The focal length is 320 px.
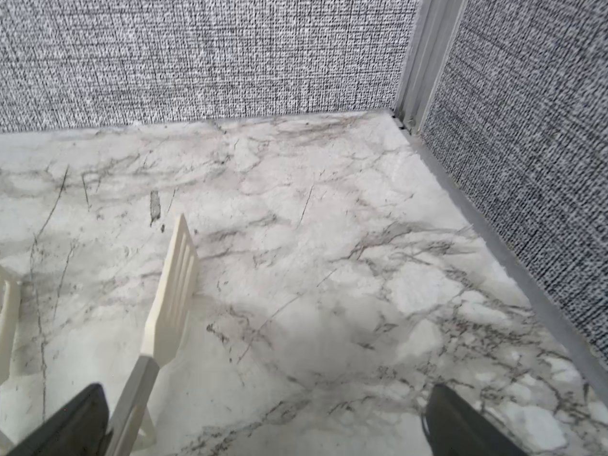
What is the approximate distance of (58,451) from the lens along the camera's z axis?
0.225 ft

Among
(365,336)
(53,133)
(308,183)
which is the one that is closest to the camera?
(365,336)

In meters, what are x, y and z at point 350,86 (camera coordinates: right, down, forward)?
(0.063, -0.187, 0.459)

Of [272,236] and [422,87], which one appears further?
[422,87]

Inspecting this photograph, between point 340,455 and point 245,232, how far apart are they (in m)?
0.167

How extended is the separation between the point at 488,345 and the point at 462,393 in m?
0.041

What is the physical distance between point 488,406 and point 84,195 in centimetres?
35.9

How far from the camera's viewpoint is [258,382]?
20.1 cm

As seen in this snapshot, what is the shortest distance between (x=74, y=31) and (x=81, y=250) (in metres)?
0.261

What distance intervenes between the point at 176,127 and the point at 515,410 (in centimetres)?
39.9

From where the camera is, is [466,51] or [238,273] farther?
[466,51]

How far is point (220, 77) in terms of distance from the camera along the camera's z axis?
0.411m

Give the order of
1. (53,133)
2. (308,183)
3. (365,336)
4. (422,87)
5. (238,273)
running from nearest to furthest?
(365,336) < (238,273) < (308,183) < (53,133) < (422,87)

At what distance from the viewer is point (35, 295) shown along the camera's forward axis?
222mm

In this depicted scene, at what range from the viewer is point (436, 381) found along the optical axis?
0.214 meters

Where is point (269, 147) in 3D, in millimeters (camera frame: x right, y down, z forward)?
(-42, -87, 370)

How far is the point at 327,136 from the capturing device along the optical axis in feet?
1.296

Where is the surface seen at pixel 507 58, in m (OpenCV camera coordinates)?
(0.200, -0.159, 0.342)

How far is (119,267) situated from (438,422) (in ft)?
0.787

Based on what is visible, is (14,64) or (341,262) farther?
(14,64)

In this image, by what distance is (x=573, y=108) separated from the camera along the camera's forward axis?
0.289 m

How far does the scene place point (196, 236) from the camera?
27.4 centimetres

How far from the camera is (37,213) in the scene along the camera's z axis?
0.273 metres
